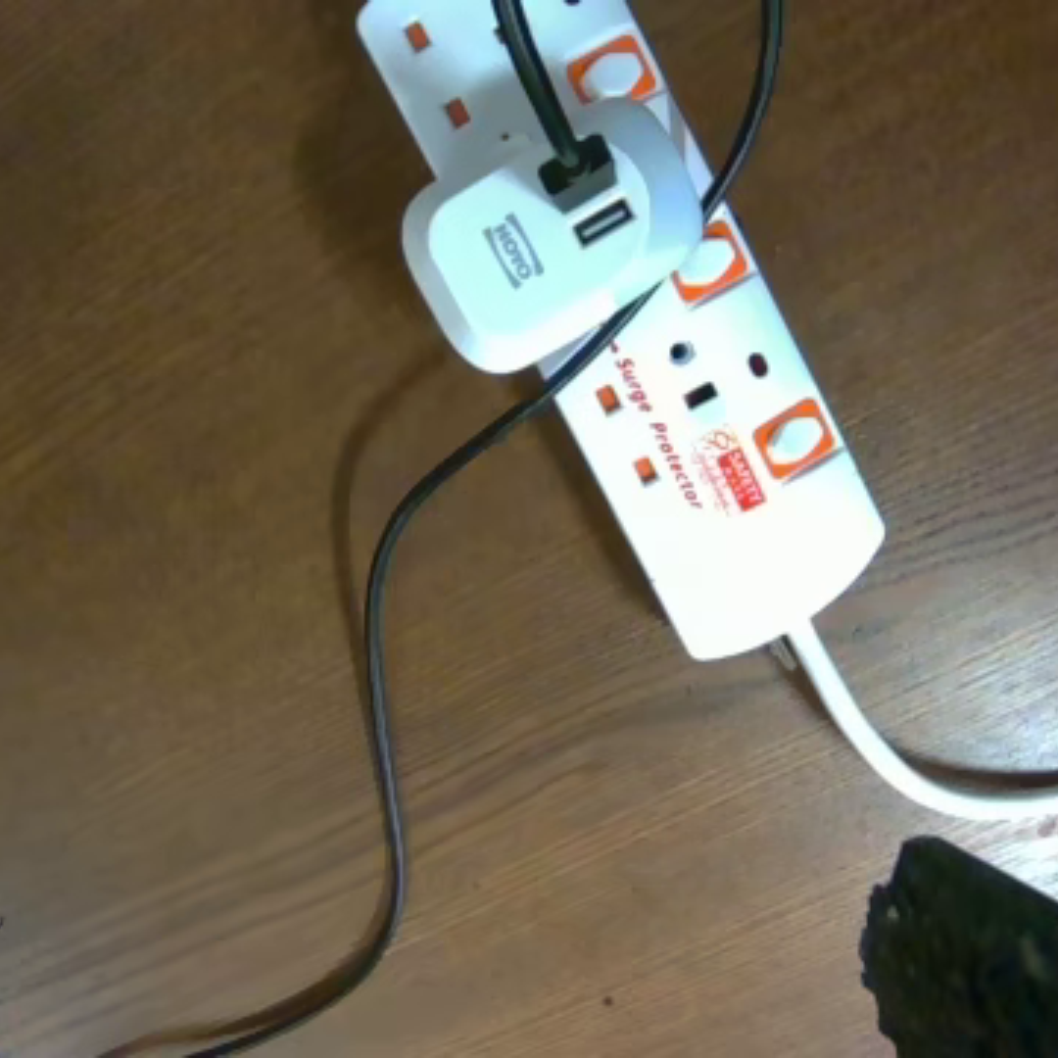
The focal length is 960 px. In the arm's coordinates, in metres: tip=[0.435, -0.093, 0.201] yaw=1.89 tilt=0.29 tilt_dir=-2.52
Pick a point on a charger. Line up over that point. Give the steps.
Charger: at (539, 248)
Where the gripper would land: (496, 537)
Offset right in the picture ≈ 0.011 m
Offset up in the picture ≈ 0.080 m
Picture right, in the arm's axes = (cos(yaw), sin(yaw)) = (cos(1.89), sin(1.89)) = (-0.314, 0.949)
Picture up, in the arm's axes = (-sin(yaw), cos(yaw)) = (-0.949, -0.314)
Move = offset right × picture right + offset up × picture up = 0.011 × (-0.314, 0.949) + 0.080 × (-0.949, -0.314) = (-0.079, -0.015) m
Target = tip + move = (0.435, -0.093) + (-0.079, -0.015) = (0.356, -0.108) m
Distance to move = √((-0.079)² + (-0.015)²) = 0.080 m
Lined up already (within 0.02 m)? 0.080 ≥ 0.02, so no
